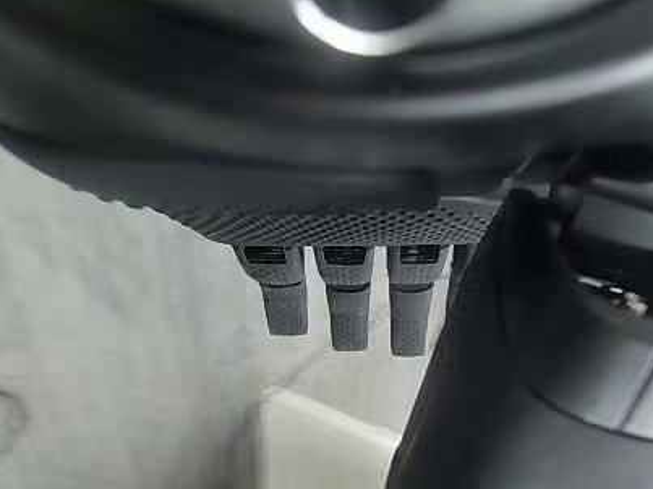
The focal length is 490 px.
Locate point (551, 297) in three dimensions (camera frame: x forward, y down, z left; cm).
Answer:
(5.7, 0.6, -2.8)

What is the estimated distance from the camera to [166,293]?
100.7 centimetres

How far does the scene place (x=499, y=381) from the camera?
0.199 feet

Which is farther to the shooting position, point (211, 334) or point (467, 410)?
point (211, 334)

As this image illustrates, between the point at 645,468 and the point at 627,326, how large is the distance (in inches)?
0.76

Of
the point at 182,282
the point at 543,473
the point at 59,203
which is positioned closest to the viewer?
the point at 543,473

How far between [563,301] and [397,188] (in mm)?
27

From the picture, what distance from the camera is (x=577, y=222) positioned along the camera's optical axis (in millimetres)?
59

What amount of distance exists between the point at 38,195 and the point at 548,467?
32.99 inches

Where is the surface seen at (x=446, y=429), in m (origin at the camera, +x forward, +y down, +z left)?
(0.069, 0.028, -0.018)

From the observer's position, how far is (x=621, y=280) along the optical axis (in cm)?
6.0

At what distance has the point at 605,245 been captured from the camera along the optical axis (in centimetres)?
5.9

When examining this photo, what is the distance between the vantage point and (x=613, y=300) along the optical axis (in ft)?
0.18

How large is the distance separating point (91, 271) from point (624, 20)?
91.4 cm

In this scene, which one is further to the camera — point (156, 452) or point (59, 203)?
point (156, 452)

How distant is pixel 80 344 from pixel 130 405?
0.633 feet

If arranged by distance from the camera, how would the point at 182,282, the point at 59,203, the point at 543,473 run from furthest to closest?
the point at 182,282 → the point at 59,203 → the point at 543,473

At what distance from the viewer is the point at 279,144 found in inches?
2.58

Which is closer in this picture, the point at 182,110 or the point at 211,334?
the point at 182,110

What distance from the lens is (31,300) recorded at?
0.80 m

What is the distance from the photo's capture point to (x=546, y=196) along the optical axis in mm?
62

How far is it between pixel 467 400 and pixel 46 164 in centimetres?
6.5

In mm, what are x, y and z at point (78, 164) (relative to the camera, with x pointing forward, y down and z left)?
(73, -10, 32)
